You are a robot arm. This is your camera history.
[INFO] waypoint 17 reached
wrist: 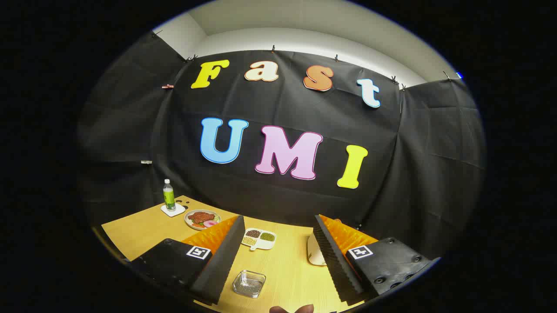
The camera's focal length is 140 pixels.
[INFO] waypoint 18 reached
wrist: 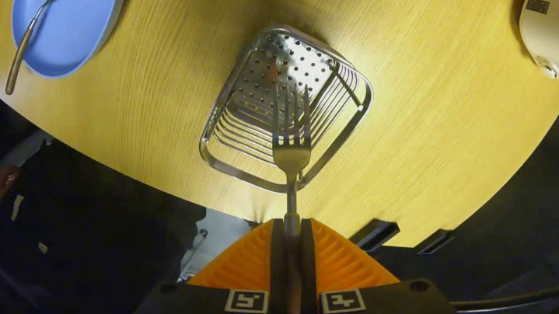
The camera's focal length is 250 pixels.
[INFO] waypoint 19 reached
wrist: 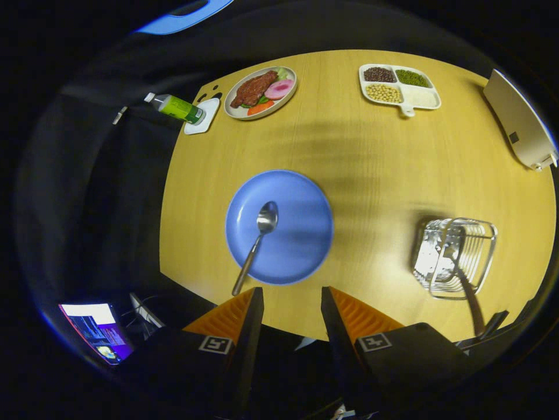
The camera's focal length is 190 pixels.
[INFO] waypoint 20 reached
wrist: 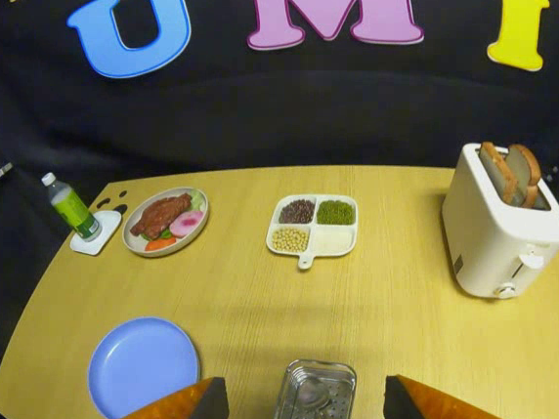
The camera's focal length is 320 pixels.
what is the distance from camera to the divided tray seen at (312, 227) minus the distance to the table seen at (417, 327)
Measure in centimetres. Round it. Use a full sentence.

Subtracting the depth of the table seen at (417, 327) from that of the divided tray seen at (312, 227) gives 19 cm.

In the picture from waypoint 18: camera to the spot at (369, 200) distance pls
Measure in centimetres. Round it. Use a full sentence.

The distance from the camera to the spot at (369, 200) is 30 cm.

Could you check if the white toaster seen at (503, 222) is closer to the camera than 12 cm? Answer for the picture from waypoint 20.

nope

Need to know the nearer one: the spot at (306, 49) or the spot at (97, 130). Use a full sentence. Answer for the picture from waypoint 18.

Checking the spot at (306, 49) against the spot at (97, 130), the one with less depth is the spot at (306, 49).

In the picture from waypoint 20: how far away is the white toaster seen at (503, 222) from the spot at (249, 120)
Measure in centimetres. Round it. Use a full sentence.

In the real scene, the spot at (249, 120) and the white toaster seen at (503, 222) are separated by 58 cm, point to point.

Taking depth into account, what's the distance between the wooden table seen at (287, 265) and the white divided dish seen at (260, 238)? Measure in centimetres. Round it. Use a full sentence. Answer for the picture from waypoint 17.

Going straight from the wooden table seen at (287, 265) to the white divided dish seen at (260, 238) covers 21 cm.

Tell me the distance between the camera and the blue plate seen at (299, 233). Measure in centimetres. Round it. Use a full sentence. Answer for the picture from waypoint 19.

The distance from the camera to the blue plate seen at (299, 233) is 30 cm.

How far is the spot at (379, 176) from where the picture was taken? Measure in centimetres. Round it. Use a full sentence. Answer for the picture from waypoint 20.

The distance from the camera to the spot at (379, 176) is 66 cm.

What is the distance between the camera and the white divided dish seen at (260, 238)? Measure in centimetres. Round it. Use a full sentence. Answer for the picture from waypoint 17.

In camera coordinates, the white divided dish seen at (260, 238) has a depth of 56 cm.

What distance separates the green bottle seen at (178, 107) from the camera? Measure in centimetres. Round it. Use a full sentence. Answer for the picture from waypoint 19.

The camera depth at the green bottle seen at (178, 107) is 40 cm.

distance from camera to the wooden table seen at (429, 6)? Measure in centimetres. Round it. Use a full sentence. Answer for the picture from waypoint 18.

The distance from the camera to the wooden table seen at (429, 6) is 15 cm.

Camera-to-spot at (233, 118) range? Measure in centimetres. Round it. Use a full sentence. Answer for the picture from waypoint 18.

The spot at (233, 118) is at a depth of 22 cm.

